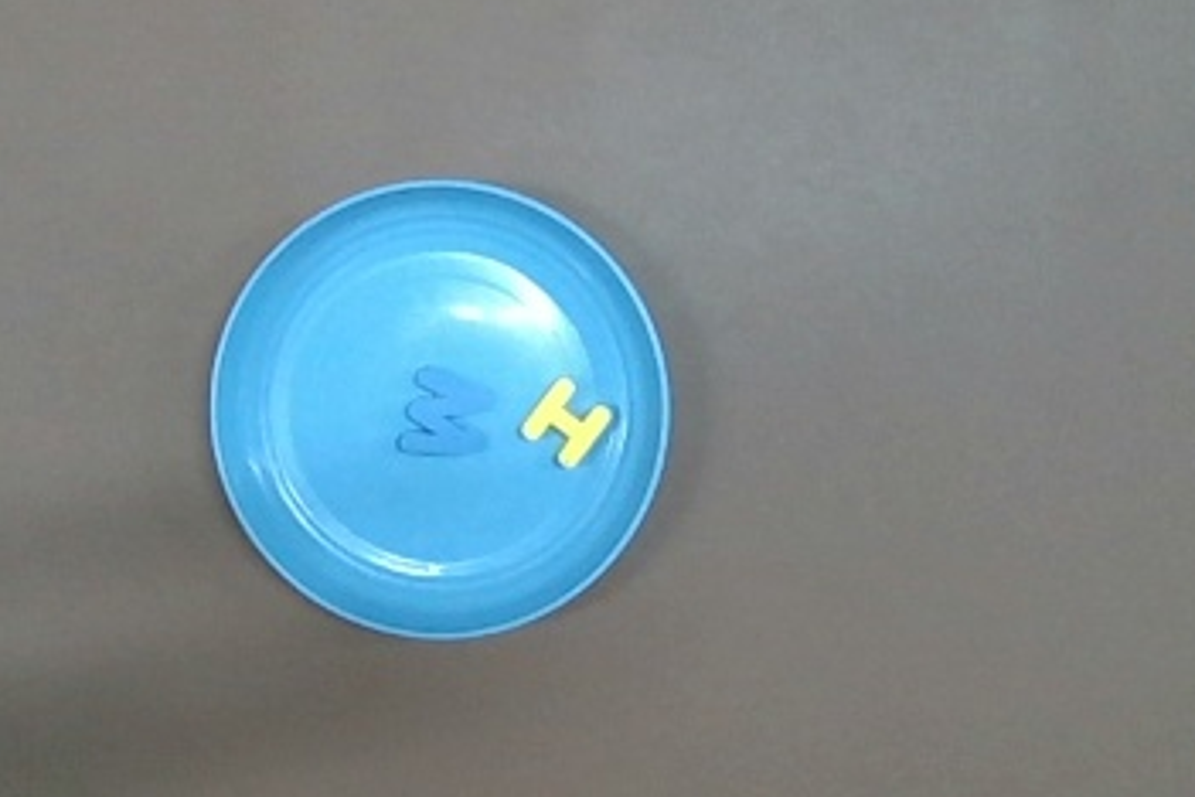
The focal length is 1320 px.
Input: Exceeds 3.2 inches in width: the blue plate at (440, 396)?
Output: yep
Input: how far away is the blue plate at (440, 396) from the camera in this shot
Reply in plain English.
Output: The estimated depth of the blue plate at (440, 396) from the camera is 58.2 centimeters.
